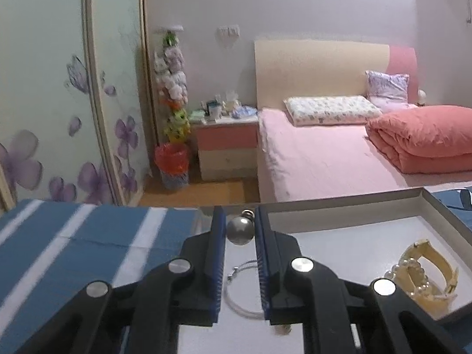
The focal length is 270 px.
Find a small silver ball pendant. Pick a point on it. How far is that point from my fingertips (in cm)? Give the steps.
Where the fingertips would meet: at (240, 218), depth ≈ 13.1 cm
Small silver ball pendant: at (239, 229), depth ≈ 11.7 cm
Forward = object depth − fingertip depth = 11.7 − 13.1 = -1.4 cm
Right of the fingertips ≈ 0.0 cm
Down from the fingertips ≈ 0.2 cm
Total distance = √(forward² + right² + down²) = √((-1.4)² + 0.0² + 0.2²) = 1.4 cm
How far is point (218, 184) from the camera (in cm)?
196.3
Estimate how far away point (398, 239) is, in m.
0.280
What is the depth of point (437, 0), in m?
1.789
